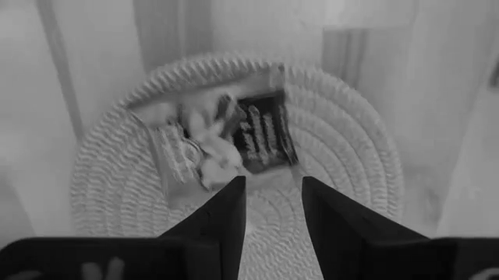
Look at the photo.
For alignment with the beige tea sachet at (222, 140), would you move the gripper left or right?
To reach the beige tea sachet at (222, 140), the hand has to go left.

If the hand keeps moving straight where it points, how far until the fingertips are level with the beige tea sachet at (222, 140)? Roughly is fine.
The approach-axis offset between the TCP and the beige tea sachet at (222, 140) is 21 millimetres.

